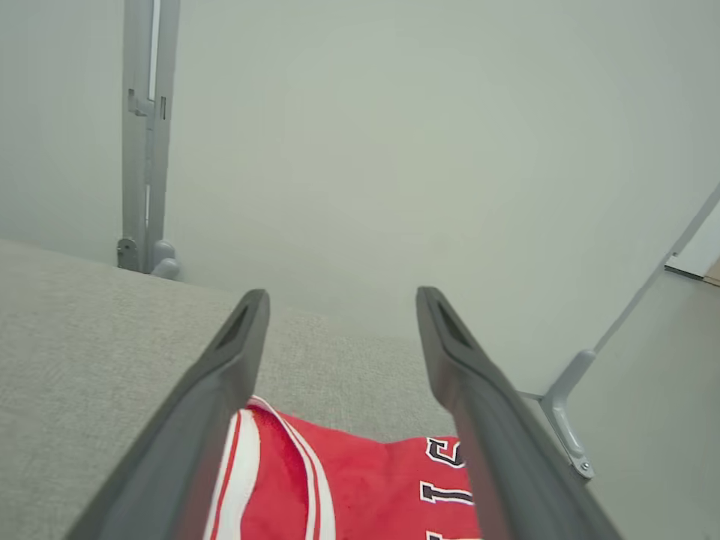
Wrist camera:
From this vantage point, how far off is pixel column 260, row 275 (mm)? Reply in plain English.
Pixel column 260, row 275 is at a depth of 743 millimetres.
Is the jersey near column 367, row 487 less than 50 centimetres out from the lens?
yes
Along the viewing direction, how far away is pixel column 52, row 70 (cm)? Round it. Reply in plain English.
From the lens, pixel column 52, row 70 is about 52 centimetres away.
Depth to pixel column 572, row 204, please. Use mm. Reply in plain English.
The camera is separated from pixel column 572, row 204 by 725 millimetres.
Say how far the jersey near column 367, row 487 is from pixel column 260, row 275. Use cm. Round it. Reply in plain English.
The Euclidean distance from the jersey near column 367, row 487 to pixel column 260, row 275 measures 55 centimetres.
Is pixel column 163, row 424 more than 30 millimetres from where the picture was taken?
yes
